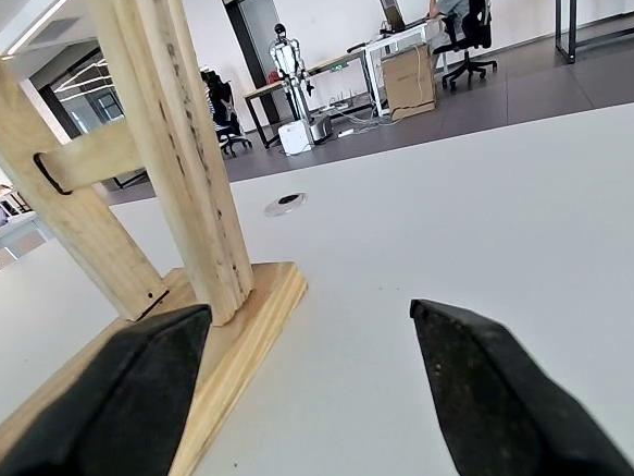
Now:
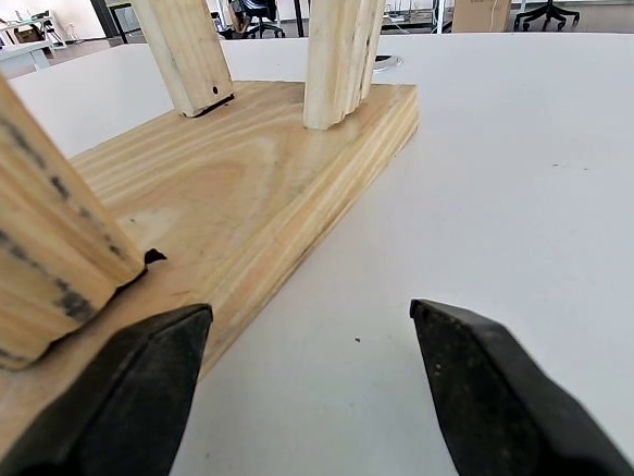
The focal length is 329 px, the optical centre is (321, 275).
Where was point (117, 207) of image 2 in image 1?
hidden
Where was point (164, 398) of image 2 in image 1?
on the gripper
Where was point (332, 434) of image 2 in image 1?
out of view
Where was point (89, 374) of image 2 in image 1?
on the gripper
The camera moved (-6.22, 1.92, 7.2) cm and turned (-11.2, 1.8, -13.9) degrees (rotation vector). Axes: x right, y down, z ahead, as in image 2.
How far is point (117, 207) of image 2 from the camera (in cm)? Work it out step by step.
Same point in image 1: hidden, so can't triangulate
Depth: about 16.2 cm
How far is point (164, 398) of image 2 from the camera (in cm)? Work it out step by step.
Same point in image 1: it moves with the camera, so can't triangulate
Depth: about 7.3 cm
